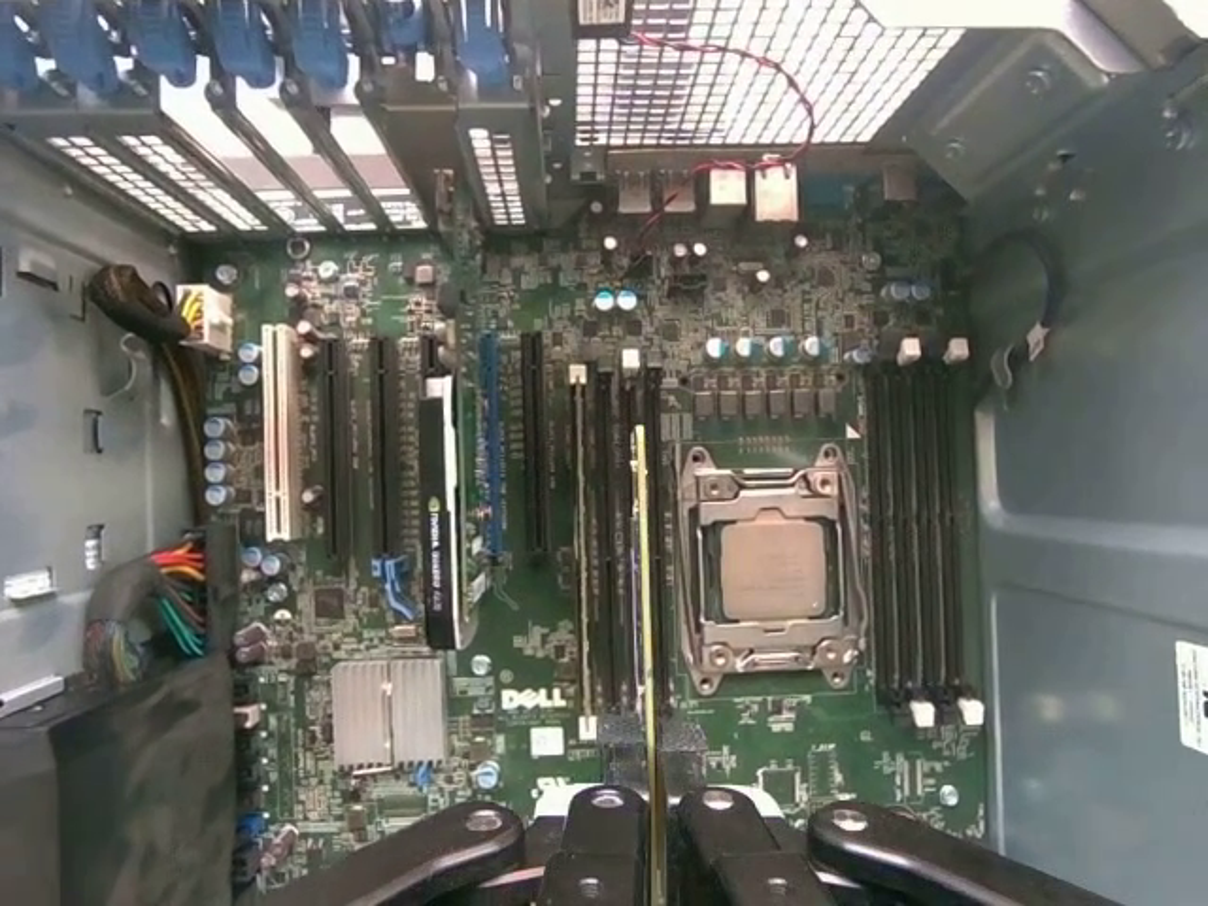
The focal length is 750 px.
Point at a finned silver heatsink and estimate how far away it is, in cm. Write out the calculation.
Location: (387, 703)
Endpoints: (332, 716), (445, 711)
Size in pixels = sqrt((445 - 332)^2 + (716 - 711)^2) = 113 px
True size ≈ 4.5 cm
Distance from the camera = focal length * true size / size in pixels = 750 * 4.5 / 113 = 29.9 cm
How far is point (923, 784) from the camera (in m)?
0.315
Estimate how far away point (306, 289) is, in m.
0.310
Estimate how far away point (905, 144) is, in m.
0.280
